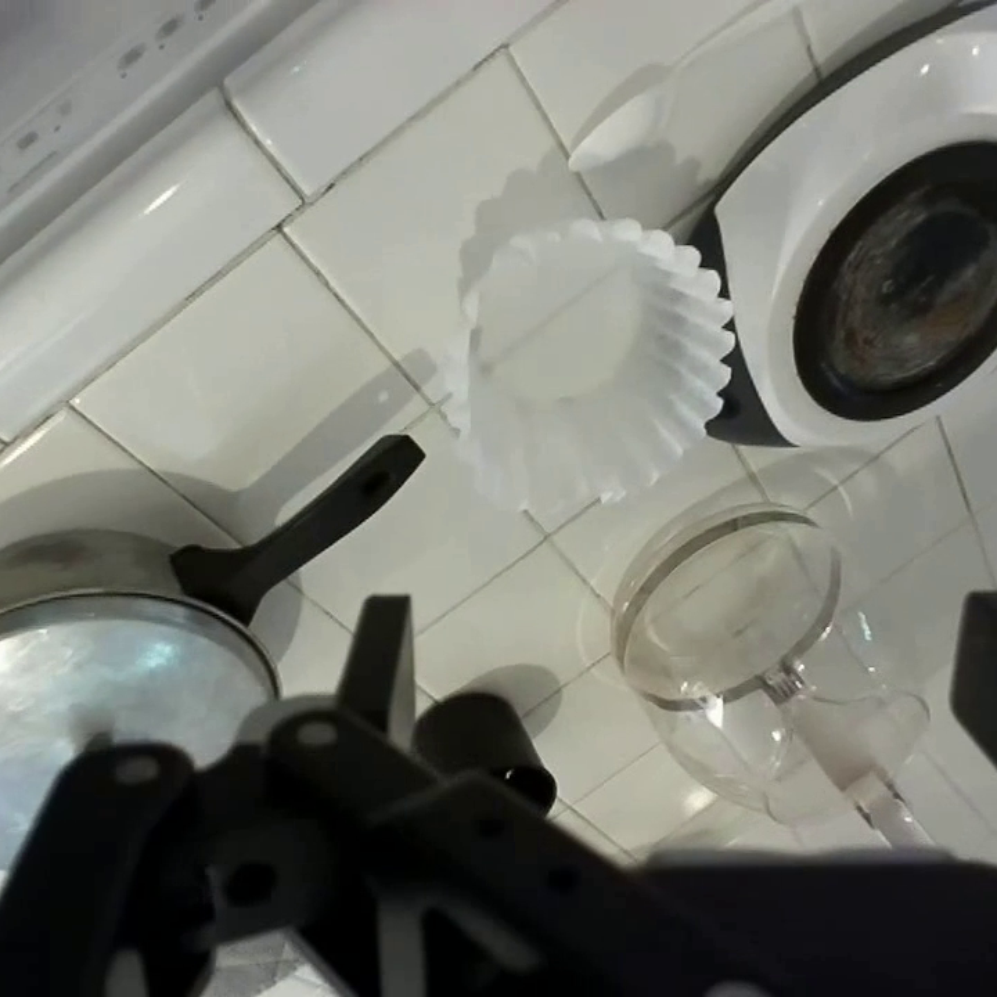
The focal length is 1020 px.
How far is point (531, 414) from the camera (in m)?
0.482
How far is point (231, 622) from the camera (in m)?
0.426
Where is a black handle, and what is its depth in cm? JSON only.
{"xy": [225, 576], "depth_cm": 42.5}
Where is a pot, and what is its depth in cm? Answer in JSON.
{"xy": [89, 645], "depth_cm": 39.4}
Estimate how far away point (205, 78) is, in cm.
40.1
